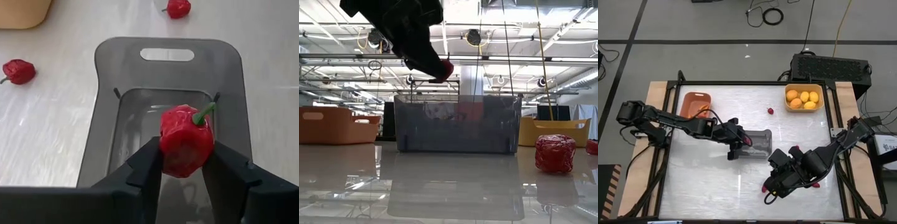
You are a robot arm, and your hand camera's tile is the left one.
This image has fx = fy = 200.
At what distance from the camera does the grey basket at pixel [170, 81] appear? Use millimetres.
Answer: Maybe 246 millimetres.
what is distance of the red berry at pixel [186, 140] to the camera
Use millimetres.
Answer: The red berry at pixel [186, 140] sits about 85 millimetres away.
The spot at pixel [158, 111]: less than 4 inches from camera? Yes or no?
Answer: no
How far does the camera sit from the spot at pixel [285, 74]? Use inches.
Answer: 10.2 inches or so.
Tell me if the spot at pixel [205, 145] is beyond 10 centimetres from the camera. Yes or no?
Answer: no
